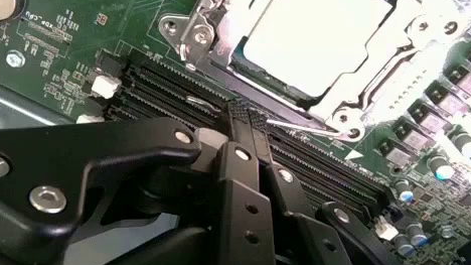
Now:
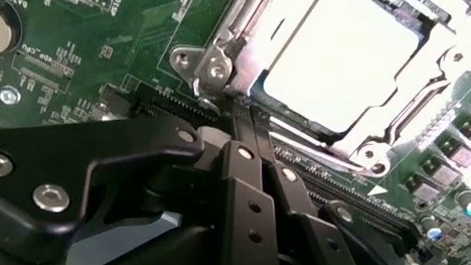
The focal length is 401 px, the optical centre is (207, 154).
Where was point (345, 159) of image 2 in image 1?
[322, 124]
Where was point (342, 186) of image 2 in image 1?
[321, 150]
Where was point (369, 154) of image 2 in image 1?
[344, 119]
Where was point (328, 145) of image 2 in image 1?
[305, 110]
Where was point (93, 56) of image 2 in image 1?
[89, 23]
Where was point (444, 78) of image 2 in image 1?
[412, 46]
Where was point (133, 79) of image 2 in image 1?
[125, 45]
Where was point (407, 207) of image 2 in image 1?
[382, 171]
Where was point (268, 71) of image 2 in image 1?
[247, 37]
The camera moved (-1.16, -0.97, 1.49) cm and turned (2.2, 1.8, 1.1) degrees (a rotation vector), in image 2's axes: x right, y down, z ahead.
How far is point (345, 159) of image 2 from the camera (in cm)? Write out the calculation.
Match in image 1: (322, 124)
Lens distortion: small
Without the rotation = (322, 124) rotated by (-2.2, -1.8, -1.1) degrees = (308, 138)
Disparity in x = 308 - 345 = -37 px
Pixels from centre = 308 - 207 = 101 px
Depth = (focal length * move right - pixels from centre * move ahead) / disparity = (401 * (-1.16) - 101 * 1.49) / (-37) = (-465.16 - 150.49) / (-37) = -615.65 / (-37) = 16.6 cm
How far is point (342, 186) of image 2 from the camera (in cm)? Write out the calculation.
Match in image 1: (321, 150)
Lens distortion: small
Without the rotation = (321, 150) rotated by (-2.2, -1.8, -1.1) degrees = (308, 163)
Disparity in x = 308 - 342 = -34 px
Pixels from centre = 308 - 207 = 101 px
Depth = (focal length * move right - pixels from centre * move ahead) / disparity = (401 * (-1.16) - 101 * 1.49) / (-34) = (-465.16 - 150.49) / (-34) = -615.65 / (-34) = 18.1 cm
